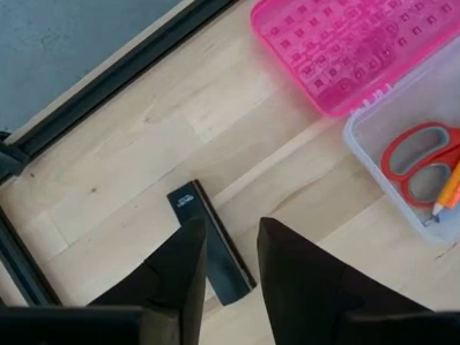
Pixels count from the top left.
[request] Does the red-handled scissors at pixel (421, 151) lie within pixel columns width / 2 to width?
[reply] yes
[request] Which half of the frame is the better place to drop a tool that must not touch the red-handled scissors at pixel (421, 151), right or left?
[reply] left
